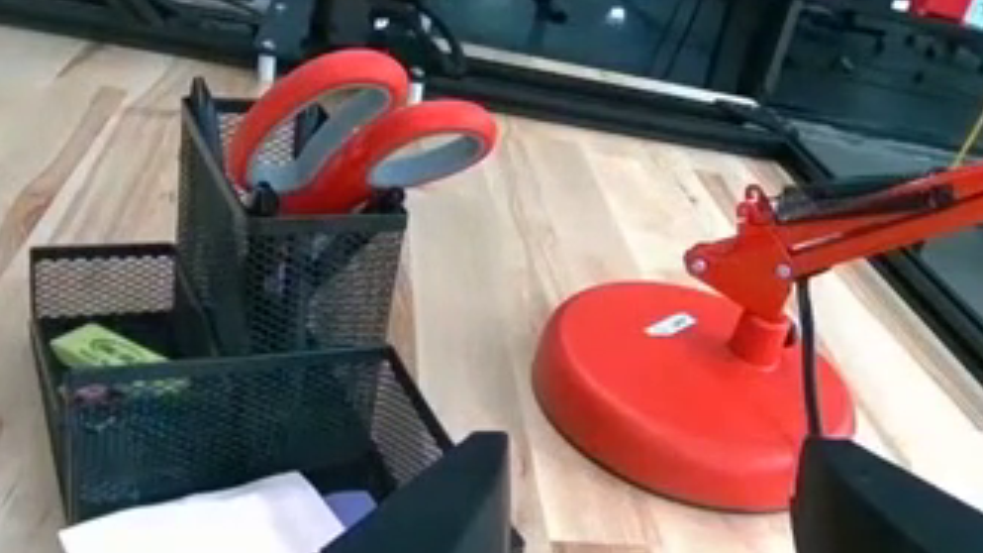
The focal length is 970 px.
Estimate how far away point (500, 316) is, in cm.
47.5
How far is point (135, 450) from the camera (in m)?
0.295
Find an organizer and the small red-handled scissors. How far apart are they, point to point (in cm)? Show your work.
Organizer: pixel (289, 275), depth ≈ 31.2 cm
Small red-handled scissors: pixel (387, 144), depth ≈ 29.0 cm
Offset in the image plane ≈ 5.3 cm
Depth offset = 31.2 - 29.0 = 2.2 cm
Straight-line distance = sqrt(offset in the image plane^2 + depth offset^2) = sqrt(5.3^2 + 2.2^2) = 5.7 cm
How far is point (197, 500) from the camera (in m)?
0.299
